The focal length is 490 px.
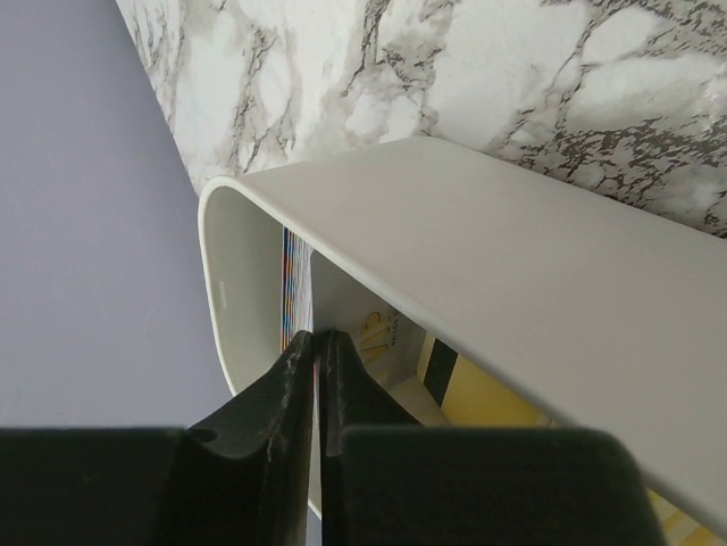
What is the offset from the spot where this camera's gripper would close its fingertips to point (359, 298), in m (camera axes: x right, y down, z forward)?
(0.011, -0.013, 0.001)

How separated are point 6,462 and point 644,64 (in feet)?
0.45

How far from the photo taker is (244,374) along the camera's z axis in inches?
7.26

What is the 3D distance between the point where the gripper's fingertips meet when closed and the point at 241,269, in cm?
4.1

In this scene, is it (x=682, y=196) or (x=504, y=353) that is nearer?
(x=504, y=353)

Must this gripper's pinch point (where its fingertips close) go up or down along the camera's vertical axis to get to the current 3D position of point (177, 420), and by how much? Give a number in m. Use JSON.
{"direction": "down", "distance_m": 0.092}

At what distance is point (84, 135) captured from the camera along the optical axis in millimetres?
381

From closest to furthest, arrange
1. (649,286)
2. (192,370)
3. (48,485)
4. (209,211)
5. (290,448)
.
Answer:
(48,485) → (290,448) → (649,286) → (209,211) → (192,370)

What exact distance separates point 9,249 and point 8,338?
0.207 feet

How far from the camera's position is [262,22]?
0.753 ft

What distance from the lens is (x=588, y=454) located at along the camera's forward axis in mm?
33

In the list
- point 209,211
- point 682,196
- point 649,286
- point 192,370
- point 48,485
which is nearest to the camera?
point 48,485

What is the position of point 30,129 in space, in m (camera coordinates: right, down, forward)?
(-0.253, -0.109, 0.362)

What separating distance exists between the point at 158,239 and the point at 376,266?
34.2 cm

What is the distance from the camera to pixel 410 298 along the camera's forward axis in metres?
0.09

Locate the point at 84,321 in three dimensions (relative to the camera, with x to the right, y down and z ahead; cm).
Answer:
(-20.5, 3.5, 35.2)

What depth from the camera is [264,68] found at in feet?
0.79

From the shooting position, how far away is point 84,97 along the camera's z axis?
387 mm

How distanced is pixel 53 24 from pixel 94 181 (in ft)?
0.44

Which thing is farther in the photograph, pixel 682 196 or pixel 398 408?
pixel 682 196

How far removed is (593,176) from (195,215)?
344 mm

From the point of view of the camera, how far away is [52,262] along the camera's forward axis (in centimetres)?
35.0

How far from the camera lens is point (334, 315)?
0.484 feet

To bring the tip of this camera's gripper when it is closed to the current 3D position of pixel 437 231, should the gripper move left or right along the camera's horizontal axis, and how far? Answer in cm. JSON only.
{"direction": "right", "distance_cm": 2.8}

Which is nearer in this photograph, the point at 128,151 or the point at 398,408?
the point at 398,408

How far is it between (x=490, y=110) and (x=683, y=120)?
0.05 meters

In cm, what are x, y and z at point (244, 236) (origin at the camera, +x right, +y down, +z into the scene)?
(-3.9, -1.2, 15.8)
